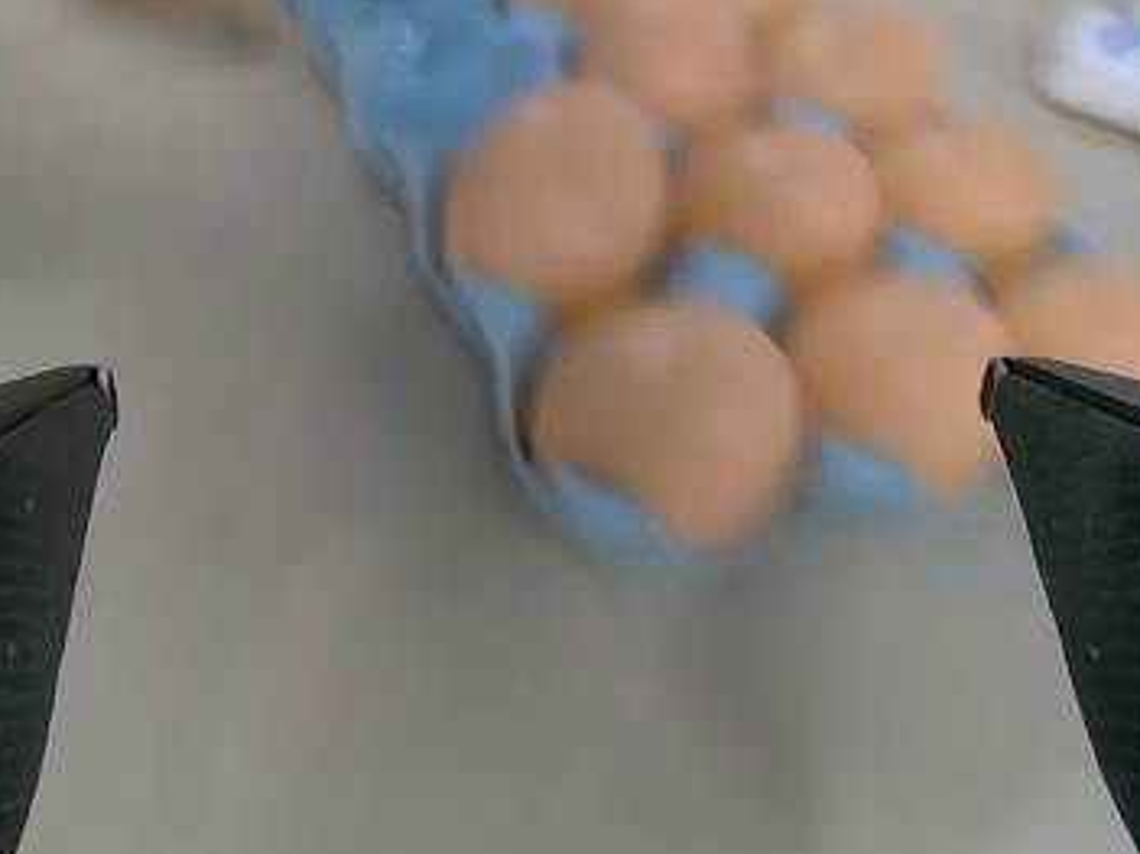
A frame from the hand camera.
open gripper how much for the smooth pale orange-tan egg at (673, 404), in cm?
Approximately 4.3 cm.
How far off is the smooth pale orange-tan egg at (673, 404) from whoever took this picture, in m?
0.202 m or so.
